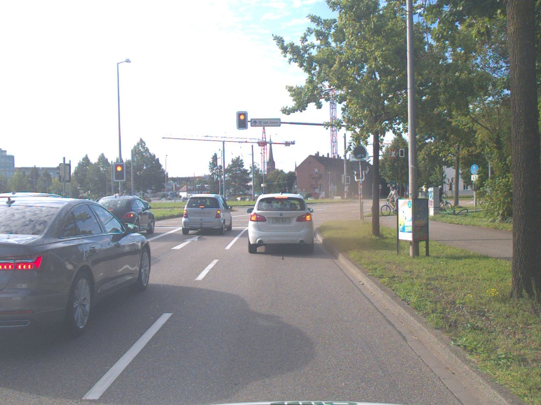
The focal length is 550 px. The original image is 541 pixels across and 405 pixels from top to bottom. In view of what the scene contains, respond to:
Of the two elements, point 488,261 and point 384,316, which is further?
point 488,261

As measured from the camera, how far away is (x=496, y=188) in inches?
751

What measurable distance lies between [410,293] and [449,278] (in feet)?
5.01

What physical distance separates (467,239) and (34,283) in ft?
41.8

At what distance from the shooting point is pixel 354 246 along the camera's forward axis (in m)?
14.1

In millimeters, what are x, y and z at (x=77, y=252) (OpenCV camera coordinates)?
(-2091, 521, 5983)

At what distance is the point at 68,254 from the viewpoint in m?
5.70

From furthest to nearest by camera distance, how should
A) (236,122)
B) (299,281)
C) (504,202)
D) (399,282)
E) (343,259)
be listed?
(236,122)
(504,202)
(343,259)
(299,281)
(399,282)

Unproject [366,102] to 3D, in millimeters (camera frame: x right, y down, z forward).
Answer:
(2328, -2322, 13240)

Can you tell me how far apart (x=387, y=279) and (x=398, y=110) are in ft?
26.1

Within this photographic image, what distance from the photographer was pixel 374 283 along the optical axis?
349 inches

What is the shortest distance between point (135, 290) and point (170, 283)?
109 cm

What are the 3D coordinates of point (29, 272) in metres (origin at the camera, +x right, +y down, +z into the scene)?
(-2.18, 0.60, 5.01)

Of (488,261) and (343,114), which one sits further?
(343,114)

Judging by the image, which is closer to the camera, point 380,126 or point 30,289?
point 30,289

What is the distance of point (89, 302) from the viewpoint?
20.5 feet

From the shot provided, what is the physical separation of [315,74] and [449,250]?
6277 mm

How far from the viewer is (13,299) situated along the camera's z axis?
15.7 feet

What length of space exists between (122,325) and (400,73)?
37.4 feet

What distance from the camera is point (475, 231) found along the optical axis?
57.9 feet

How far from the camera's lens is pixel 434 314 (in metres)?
6.19

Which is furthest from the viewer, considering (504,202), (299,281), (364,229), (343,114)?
(364,229)

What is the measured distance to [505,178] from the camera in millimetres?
18624
